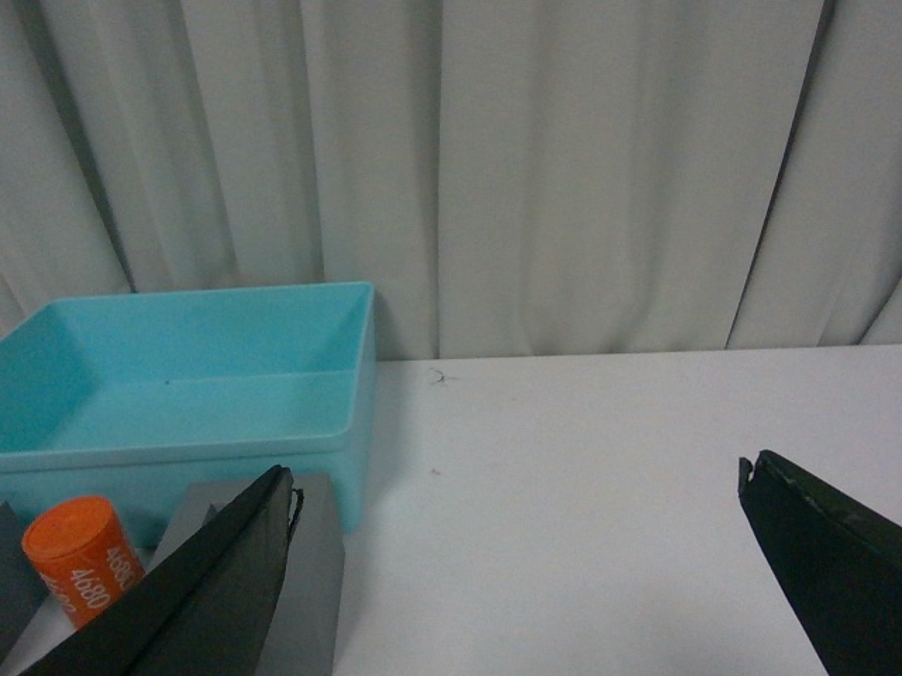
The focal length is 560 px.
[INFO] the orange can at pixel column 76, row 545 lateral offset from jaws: 218 millimeters left
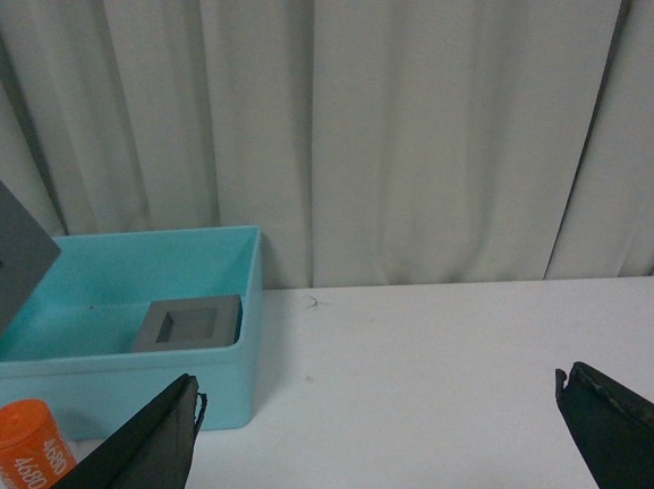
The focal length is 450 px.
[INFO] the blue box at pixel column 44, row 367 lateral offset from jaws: 227 millimeters left
